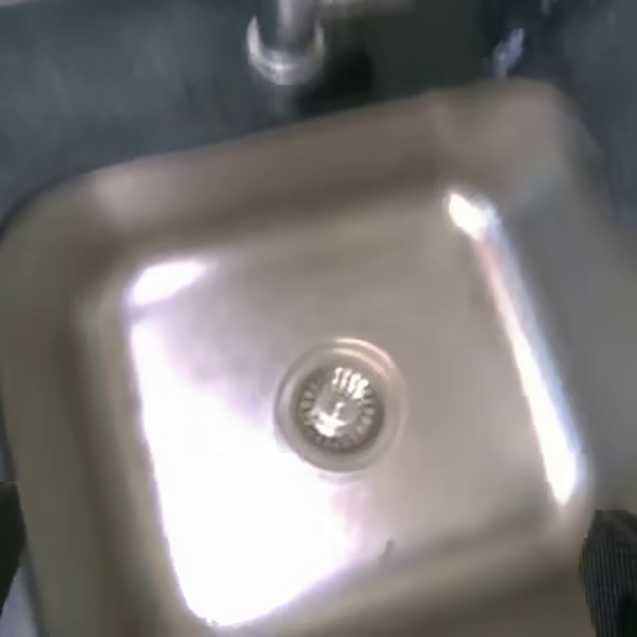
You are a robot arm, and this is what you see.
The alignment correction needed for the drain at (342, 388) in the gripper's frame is 3 cm right and 21 cm down.
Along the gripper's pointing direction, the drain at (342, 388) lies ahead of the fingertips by 35 cm.
